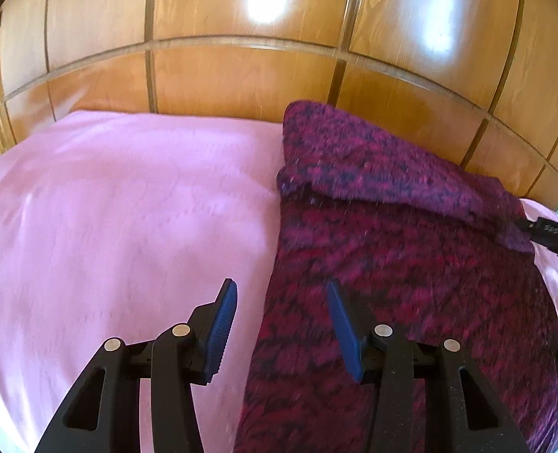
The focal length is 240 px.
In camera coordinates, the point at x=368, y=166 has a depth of 220 mm.
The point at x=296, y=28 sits 306 mm from the camera.
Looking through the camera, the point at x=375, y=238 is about 196 mm away.
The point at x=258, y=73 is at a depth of 371 mm.
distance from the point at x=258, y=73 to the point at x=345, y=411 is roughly 475 mm
